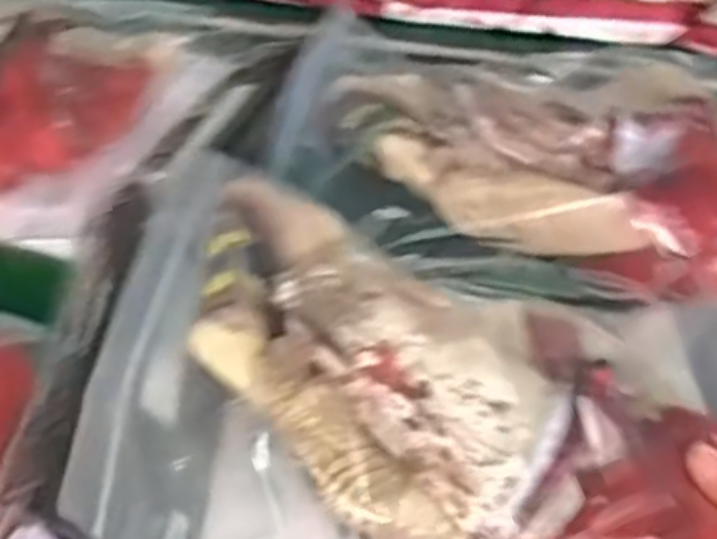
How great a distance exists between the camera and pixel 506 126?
72.0 centimetres

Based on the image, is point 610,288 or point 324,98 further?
point 324,98

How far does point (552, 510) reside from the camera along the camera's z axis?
437 mm

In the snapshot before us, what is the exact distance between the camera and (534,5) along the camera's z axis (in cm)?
93.2

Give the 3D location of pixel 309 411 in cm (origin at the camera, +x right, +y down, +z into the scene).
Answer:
(-2.3, 6.8, 44.6)

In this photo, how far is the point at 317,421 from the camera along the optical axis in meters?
0.444

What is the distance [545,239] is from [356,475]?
30.9cm

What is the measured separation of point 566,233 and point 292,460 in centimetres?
32.1

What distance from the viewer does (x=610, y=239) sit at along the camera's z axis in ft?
2.157

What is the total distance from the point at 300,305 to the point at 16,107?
1.206ft

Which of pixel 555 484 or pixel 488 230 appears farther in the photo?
pixel 488 230

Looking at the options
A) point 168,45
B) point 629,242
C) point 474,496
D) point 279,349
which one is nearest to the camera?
point 474,496

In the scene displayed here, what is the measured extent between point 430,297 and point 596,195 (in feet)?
0.660

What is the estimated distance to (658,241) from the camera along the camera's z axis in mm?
653

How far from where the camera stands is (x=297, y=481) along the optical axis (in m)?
0.427

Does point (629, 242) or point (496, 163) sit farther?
point (496, 163)

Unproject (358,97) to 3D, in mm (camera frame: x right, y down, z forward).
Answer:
(1, -140, 789)

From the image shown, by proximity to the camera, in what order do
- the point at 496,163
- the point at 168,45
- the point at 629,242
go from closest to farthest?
the point at 629,242, the point at 496,163, the point at 168,45

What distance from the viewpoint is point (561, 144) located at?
712mm

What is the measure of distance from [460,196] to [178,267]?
26.0 cm

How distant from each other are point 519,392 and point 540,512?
0.211 ft

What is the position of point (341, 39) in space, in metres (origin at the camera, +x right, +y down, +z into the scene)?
(-0.013, -0.197, 0.832)

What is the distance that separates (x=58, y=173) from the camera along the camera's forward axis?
736 mm
